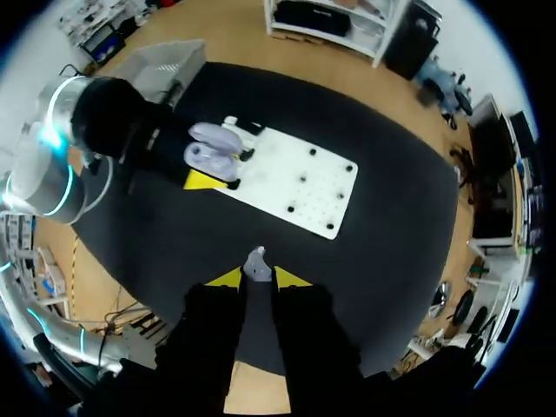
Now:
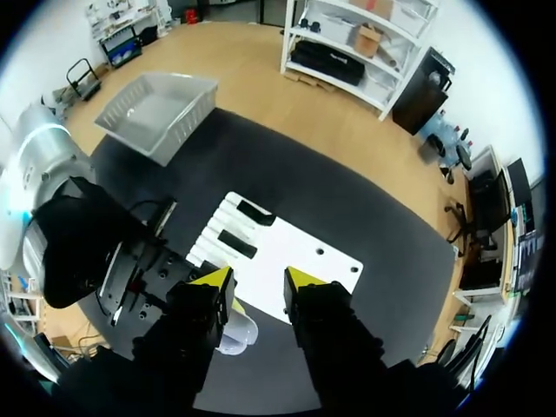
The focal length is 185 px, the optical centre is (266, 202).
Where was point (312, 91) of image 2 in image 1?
[301, 45]
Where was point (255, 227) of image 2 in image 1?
[251, 138]
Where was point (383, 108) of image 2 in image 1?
[374, 55]
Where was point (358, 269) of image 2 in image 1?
[353, 168]
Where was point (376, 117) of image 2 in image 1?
[369, 65]
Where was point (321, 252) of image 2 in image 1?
[314, 152]
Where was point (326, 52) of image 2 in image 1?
[308, 8]
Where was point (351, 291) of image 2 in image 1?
[348, 191]
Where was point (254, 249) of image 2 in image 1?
[251, 151]
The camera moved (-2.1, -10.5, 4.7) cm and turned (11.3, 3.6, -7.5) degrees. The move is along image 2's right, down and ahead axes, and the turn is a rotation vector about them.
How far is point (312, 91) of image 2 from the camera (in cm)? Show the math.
In image 1: (301, 45)
Lens distortion: too large to triangulate
Estimated depth ≈ 149.9 cm
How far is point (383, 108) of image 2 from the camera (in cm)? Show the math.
In image 1: (374, 55)
Lens distortion: too large to triangulate
Estimated depth ≈ 132.2 cm
